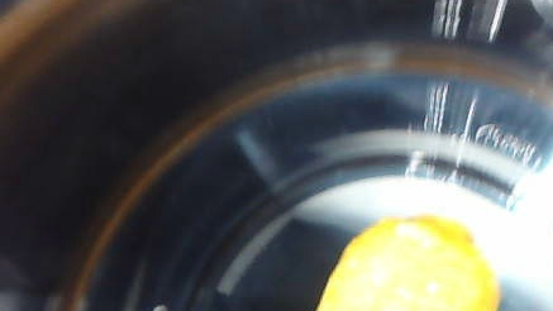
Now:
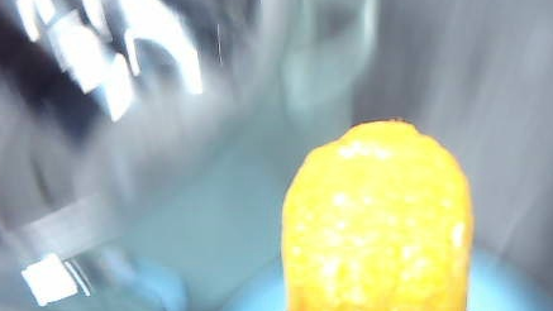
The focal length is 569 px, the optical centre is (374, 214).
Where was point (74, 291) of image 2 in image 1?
out of view
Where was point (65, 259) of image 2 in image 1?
out of view
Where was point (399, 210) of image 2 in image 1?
moved
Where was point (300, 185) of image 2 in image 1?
moved
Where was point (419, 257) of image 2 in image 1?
moved
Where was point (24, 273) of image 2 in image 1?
out of view
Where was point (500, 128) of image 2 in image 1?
out of view
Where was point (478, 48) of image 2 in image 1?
out of view
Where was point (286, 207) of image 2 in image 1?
moved
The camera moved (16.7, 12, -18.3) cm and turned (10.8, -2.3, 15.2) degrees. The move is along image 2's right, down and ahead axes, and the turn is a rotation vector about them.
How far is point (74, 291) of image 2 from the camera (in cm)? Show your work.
Match in image 1: out of view, so can't triangulate
Depth by eye ≈ 22.3 cm
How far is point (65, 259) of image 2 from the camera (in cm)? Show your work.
Match in image 1: out of view, so can't triangulate
Depth by eye ≈ 21.1 cm
